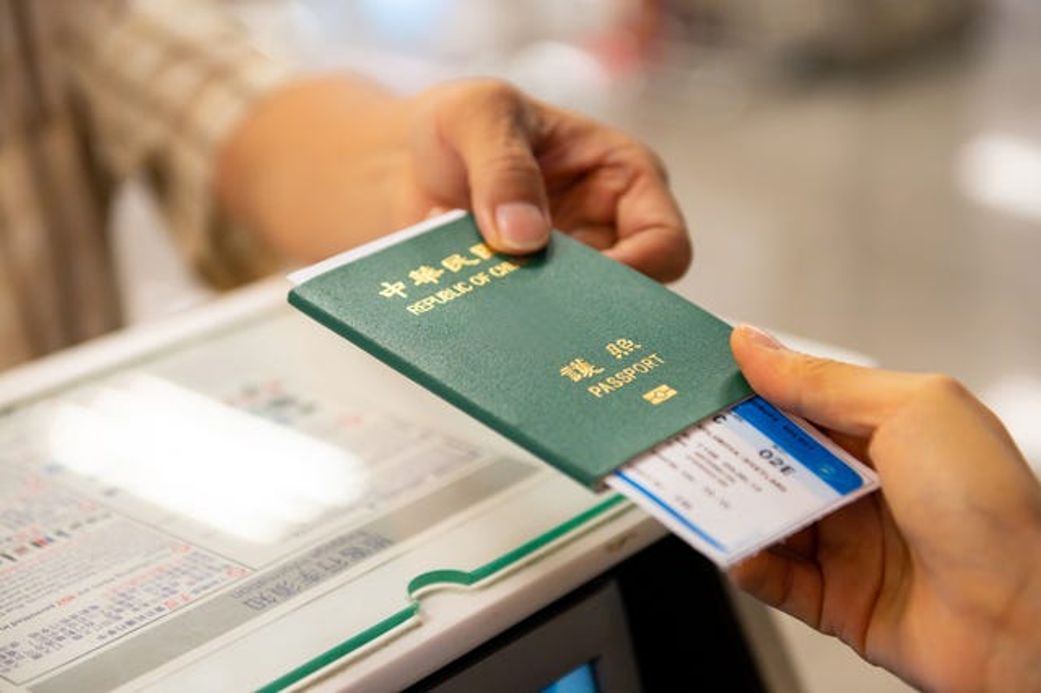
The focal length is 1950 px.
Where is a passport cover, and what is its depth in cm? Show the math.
Pixel: (532, 340)
Edge pixels: (291, 275), (747, 396)
Apparent size = sqrt((747 - 291)^2 + (396 - 275)^2) = 472 px
Actual size: about 14.6 cm
Depth = focal length * actual size / apparent size = 1950 * 14.6 / 472 = 60.3 cm
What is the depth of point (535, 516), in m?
0.62
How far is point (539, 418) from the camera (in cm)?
57.3
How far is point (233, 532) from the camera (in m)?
0.62
